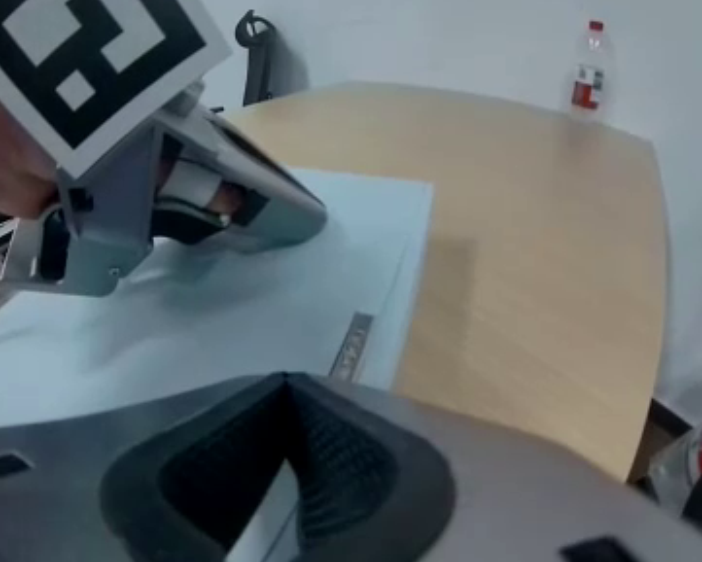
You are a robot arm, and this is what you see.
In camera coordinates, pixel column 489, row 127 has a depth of 52.1 centimeters.
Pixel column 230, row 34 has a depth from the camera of 131.6 centimeters.
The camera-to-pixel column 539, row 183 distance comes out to 35.7 centimeters.
